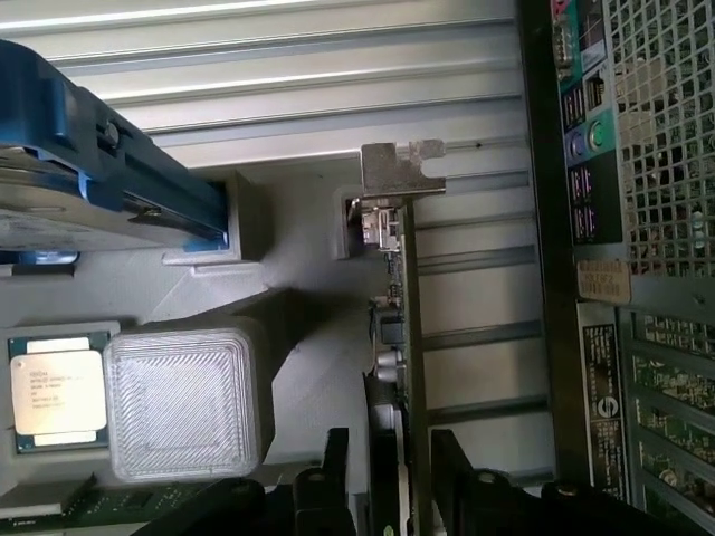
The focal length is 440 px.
real distance the surface at x=308, y=184 to the gpu at x=394, y=323 ... 98 mm
range the square silver chip at x=56, y=385 to the silvery bracket at x=401, y=170 ... 193 mm
distance the surface at x=489, y=402 to the surface at x=577, y=80 ... 156 mm
extra depth of the square silver chip at x=56, y=385 over the gpu at x=394, y=323 ... 53 mm
